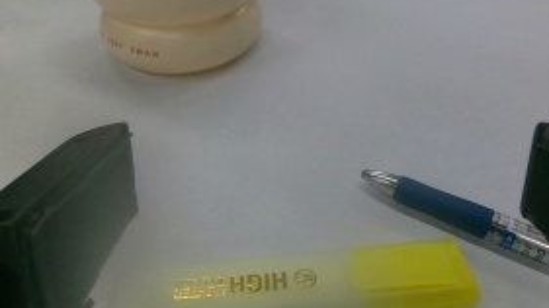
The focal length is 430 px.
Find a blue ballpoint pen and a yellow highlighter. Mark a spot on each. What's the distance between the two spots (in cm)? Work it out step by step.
Blue ballpoint pen: pixel (506, 232), depth ≈ 16.1 cm
Yellow highlighter: pixel (374, 283), depth ≈ 13.9 cm
Gap in the image plane ≈ 5.6 cm
Depth gap = 16.1 − 13.9 = 2.2 cm
Straight-line distance = √(gap in the image plane² + depth gap²) = √(5.6² + 2.2²) = 6.0 cm
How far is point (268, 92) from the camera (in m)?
0.244
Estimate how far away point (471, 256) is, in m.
0.163
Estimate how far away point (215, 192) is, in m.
0.187
